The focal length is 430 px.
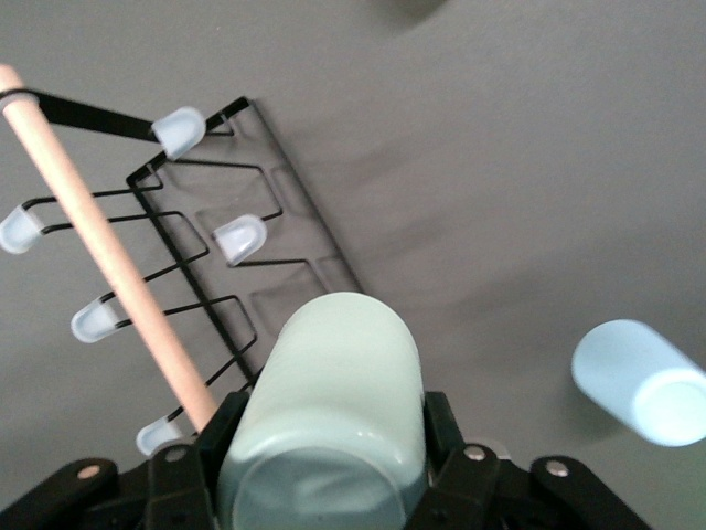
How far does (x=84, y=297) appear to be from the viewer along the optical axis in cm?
39.8

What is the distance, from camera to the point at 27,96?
19.5 cm

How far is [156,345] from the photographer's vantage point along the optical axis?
0.646ft

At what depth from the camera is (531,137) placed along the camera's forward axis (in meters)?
0.34

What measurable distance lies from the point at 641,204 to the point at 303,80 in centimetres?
29.2

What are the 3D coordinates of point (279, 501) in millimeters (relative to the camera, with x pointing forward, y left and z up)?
(103, 18, -57)

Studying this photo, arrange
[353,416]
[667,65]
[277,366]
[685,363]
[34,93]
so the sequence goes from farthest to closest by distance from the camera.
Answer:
[667,65], [685,363], [34,93], [277,366], [353,416]

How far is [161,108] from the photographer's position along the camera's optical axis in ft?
1.19

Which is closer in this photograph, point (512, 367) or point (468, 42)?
point (468, 42)

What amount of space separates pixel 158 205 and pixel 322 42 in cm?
19.8

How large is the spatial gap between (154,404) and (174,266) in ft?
0.46

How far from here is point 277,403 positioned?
0.361ft

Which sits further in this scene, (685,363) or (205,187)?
(205,187)

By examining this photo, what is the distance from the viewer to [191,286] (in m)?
0.38

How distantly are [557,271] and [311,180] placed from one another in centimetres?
22.0

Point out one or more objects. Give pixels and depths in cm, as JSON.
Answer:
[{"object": "light blue cup", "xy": [640, 381], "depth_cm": 28.9}]

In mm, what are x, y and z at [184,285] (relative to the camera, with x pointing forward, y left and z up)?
(386, 155, -17)

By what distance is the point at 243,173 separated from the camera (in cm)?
36.5
